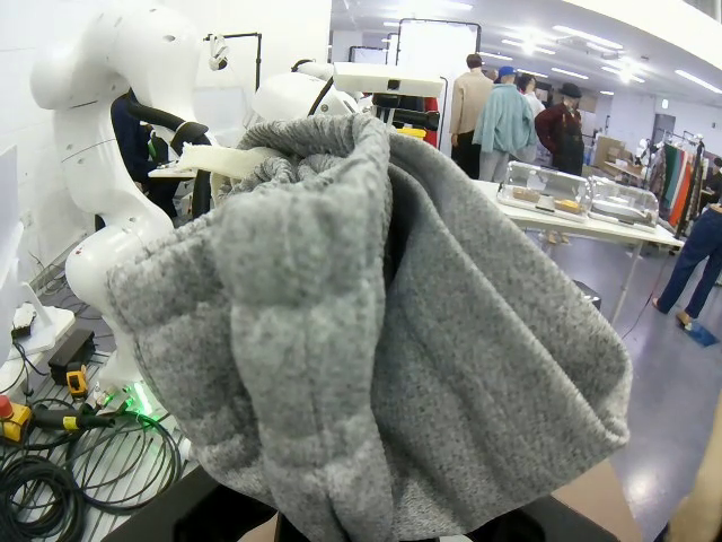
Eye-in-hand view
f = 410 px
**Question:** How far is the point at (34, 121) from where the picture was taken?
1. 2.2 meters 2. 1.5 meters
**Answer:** 1

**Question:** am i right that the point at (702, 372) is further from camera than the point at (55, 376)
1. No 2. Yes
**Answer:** 2

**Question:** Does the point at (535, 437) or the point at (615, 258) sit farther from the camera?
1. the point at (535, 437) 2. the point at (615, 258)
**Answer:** 2

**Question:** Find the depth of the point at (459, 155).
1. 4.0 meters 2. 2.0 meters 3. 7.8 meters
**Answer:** 1

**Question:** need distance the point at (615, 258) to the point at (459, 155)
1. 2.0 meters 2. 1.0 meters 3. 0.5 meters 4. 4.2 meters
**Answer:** 1

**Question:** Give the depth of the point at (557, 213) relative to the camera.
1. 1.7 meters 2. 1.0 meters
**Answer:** 1

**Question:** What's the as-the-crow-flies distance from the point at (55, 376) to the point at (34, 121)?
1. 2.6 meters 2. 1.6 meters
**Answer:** 1

